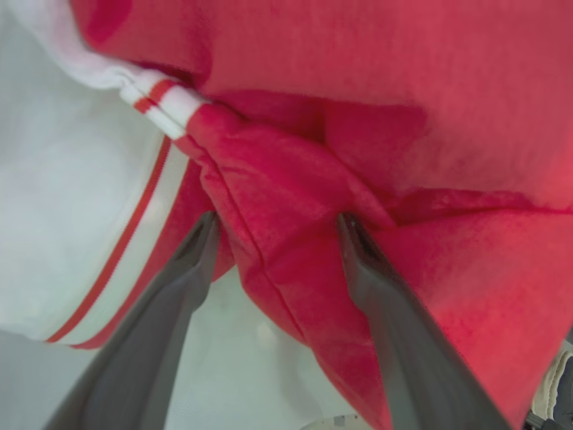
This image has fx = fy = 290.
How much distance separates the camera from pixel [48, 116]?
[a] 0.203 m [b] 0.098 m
b
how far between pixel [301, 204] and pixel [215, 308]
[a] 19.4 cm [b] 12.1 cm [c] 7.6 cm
c
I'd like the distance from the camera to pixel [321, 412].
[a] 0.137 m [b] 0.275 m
a
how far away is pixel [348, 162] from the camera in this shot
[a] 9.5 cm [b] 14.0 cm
a
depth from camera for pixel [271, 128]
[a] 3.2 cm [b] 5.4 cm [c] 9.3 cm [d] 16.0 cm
c
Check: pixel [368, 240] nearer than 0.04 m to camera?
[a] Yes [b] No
b
